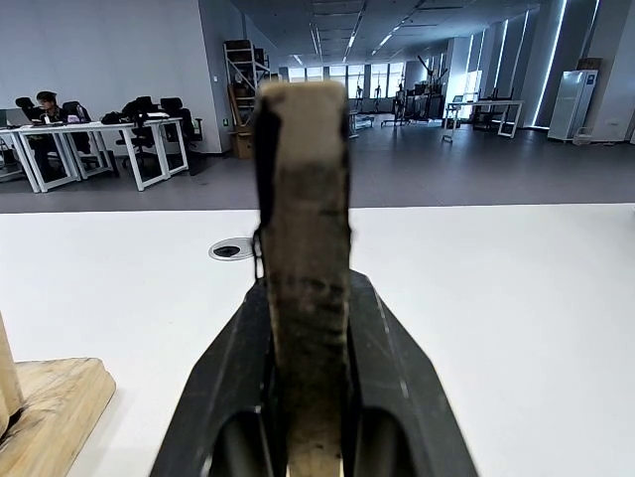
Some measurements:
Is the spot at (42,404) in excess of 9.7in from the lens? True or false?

False

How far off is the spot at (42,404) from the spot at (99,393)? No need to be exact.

It comes to 1in.

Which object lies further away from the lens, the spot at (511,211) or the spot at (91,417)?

The more distant is the spot at (511,211).

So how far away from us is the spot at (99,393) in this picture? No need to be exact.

Roughly 6in from the viewpoint.

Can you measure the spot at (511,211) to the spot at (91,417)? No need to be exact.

Close to 16in.

